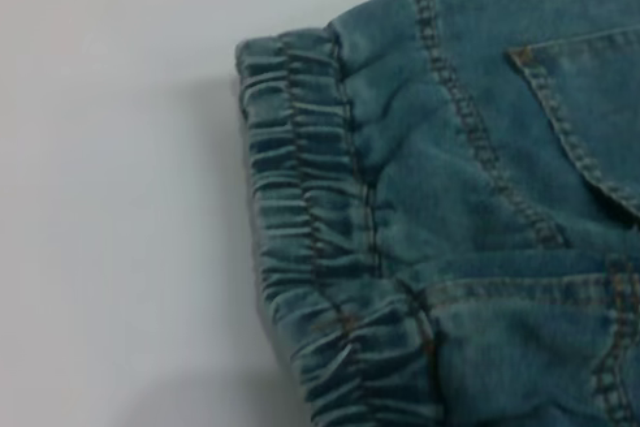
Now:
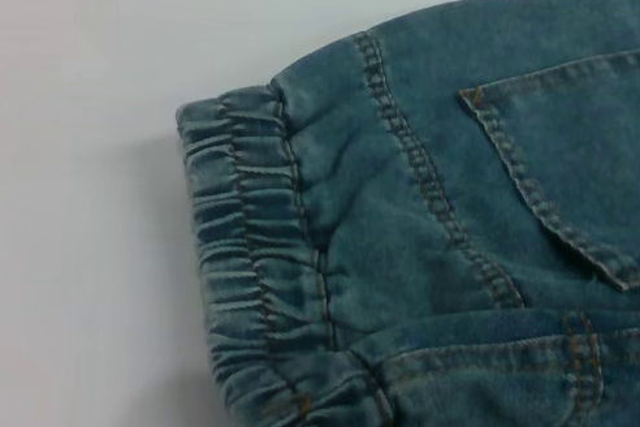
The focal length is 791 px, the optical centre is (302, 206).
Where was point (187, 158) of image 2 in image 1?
[245, 92]
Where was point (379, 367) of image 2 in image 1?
[422, 293]
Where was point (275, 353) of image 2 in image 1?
[321, 278]
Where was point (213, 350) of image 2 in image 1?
[263, 272]
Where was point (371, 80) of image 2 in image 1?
[423, 32]
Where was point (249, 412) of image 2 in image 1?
[295, 328]
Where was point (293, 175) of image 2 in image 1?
[345, 115]
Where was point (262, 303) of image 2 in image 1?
[311, 231]
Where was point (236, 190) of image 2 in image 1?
[290, 125]
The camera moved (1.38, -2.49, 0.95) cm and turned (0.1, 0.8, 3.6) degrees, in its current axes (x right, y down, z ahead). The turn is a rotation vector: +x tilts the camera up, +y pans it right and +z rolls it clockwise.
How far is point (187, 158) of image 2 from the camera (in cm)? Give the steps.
Match in image 1: (245, 92)
Lens distortion: small
Corrected for the turn = (245, 92) rotated by (-0.1, -0.8, -3.6) degrees = (227, 97)
Shift in y = 97 − 158 = -61 px
Pixels from centre = 97 − 206 = -109 px
Depth = (focal length × move down − pixels from centre × move ahead) / shift = (791 × (-2.49) − (-109) × 0.95) / (-61) = (-1969.59 − (-103.55)) / (-61) = -1866.04 / (-61) = 30.6 cm
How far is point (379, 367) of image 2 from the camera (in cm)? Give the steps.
Match in image 1: (422, 293)
Lens distortion: small
Corrected for the turn = (422, 293) rotated by (-0.1, -0.8, -3.6) degrees = (416, 287)
Shift in y = 287 − 367 = -80 px
Pixels from centre = 287 − 206 = 81 px
Depth = (focal length × move down − pixels from centre × move ahead) / shift = (791 × (-2.49) − 81 × 0.95) / (-80) = (-1969.59 − 76.95) / (-80) = -2046.54 / (-80) = 25.6 cm
